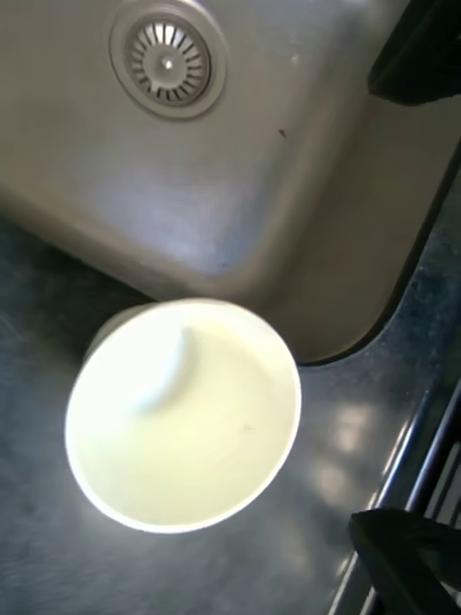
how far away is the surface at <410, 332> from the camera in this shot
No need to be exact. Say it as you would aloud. twenty-seven centimetres
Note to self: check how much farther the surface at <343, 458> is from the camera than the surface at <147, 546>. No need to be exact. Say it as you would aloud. four centimetres
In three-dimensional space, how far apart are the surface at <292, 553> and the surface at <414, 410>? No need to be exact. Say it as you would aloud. twelve centimetres
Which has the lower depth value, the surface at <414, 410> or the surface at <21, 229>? the surface at <21, 229>
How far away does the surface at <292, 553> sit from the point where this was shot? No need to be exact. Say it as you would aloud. twenty-five centimetres
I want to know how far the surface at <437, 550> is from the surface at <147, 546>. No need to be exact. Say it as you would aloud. seventeen centimetres
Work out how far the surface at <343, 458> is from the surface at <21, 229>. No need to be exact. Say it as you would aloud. twenty-two centimetres
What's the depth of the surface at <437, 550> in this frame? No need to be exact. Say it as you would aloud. eight centimetres
